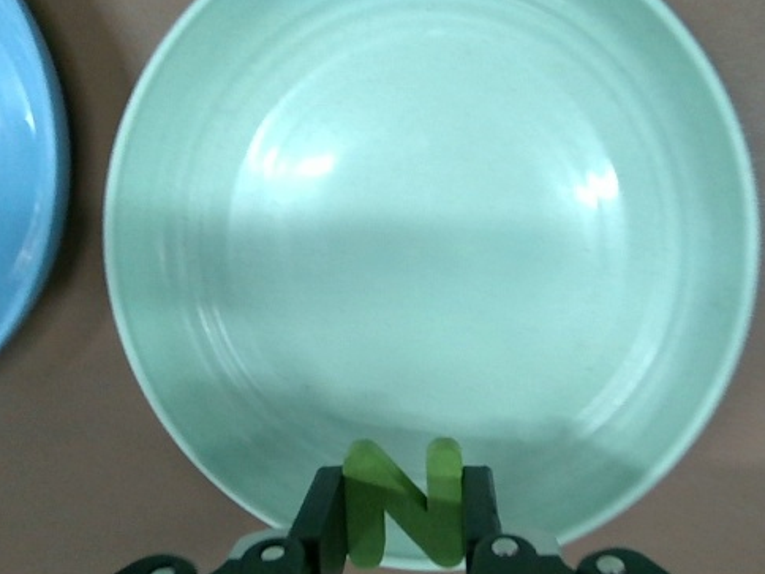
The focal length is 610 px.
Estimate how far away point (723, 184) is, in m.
0.17
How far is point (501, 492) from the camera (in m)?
0.20
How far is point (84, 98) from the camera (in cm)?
22.9
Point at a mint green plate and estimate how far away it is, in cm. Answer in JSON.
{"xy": [432, 181], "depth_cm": 20.5}
